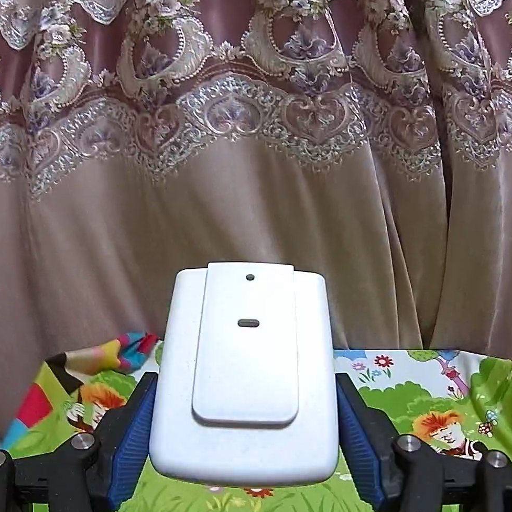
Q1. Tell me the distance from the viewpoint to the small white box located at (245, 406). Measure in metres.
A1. Approx. 0.095 m.

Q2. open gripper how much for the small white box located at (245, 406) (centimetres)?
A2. Approx. 5.9 cm.

